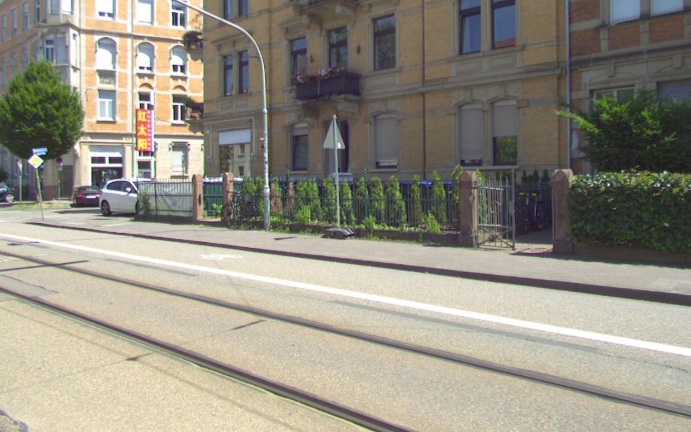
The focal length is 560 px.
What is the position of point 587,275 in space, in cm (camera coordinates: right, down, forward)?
(395, 94, 924)

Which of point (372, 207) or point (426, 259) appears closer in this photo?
point (426, 259)

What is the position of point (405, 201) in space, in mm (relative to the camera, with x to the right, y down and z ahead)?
(1599, -392, 14822)

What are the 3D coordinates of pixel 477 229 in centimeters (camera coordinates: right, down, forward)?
(274, 25, 1170)

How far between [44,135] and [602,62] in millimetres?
31914

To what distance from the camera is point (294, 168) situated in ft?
79.9

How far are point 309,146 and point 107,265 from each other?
13029 millimetres

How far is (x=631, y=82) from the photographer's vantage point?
15.1 metres

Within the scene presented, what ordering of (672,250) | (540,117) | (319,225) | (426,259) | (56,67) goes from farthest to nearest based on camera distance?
(56,67) → (540,117) → (319,225) → (426,259) → (672,250)

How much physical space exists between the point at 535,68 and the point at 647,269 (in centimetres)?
883

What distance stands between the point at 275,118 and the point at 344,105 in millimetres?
4803

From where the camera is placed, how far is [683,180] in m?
11.4

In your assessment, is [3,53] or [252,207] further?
[3,53]

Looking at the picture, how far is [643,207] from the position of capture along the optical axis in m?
9.57

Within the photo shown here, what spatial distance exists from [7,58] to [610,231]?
2017 inches

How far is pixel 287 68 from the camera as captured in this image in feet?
78.8

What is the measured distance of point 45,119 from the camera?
33980 mm

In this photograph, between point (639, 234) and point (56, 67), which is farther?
point (56, 67)

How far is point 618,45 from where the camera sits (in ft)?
50.0

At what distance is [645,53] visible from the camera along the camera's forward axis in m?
14.8

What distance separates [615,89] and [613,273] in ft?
26.0

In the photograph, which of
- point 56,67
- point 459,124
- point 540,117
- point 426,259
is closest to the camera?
point 426,259

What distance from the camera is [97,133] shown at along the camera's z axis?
41.3 metres
